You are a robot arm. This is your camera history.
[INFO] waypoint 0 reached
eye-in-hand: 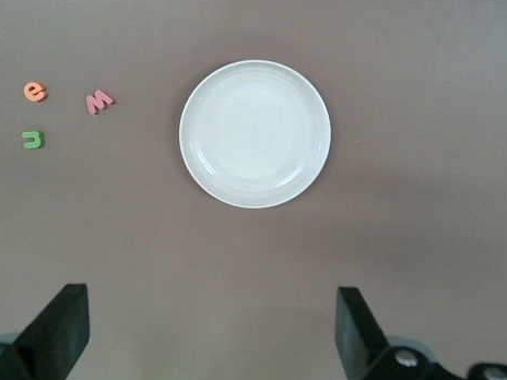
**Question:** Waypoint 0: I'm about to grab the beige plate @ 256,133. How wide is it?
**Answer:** 0.200 metres.

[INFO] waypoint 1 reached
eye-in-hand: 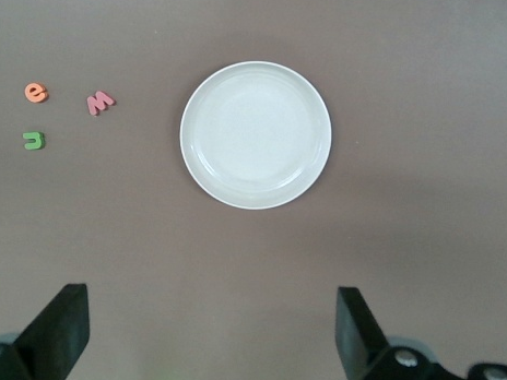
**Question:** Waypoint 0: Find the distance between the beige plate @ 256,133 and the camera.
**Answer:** 0.574 metres.

